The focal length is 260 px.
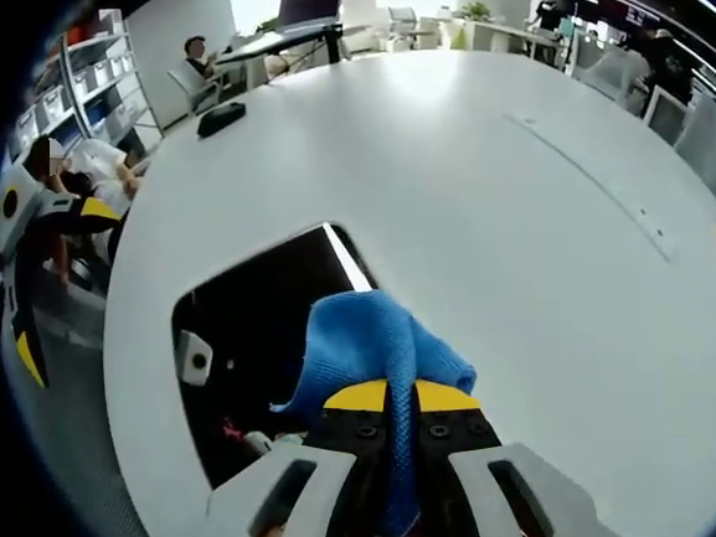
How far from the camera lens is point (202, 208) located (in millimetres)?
245

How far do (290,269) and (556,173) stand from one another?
0.901 ft

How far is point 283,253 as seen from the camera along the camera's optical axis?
7.33 inches

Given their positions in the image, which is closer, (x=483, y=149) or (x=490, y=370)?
(x=490, y=370)

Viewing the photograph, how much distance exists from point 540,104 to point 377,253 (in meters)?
0.42

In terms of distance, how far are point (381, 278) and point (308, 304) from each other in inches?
1.95

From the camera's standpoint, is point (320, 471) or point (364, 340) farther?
point (364, 340)

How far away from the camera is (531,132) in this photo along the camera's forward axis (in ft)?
0.82

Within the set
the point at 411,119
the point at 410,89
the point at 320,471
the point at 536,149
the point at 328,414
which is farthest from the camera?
the point at 410,89

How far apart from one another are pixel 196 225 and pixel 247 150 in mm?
127

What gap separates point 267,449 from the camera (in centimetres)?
11.5

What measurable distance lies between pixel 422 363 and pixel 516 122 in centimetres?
34.2

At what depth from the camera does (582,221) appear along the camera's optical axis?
16.8 cm

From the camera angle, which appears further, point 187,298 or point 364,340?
point 187,298

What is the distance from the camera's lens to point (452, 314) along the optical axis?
0.486ft

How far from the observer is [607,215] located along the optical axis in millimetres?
167

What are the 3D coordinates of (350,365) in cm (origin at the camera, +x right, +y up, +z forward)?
(-0.4, -4.5, 11.7)

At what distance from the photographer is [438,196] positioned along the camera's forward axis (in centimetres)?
20.1

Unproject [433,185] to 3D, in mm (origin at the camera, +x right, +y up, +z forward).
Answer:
(64, 71, 209)

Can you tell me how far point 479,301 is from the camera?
0.489 feet

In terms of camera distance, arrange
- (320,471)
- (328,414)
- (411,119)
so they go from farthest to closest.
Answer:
(411,119)
(328,414)
(320,471)

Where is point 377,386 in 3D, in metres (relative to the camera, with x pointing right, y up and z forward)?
(0.007, -0.048, 0.098)

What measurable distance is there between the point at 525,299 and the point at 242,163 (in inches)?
12.68
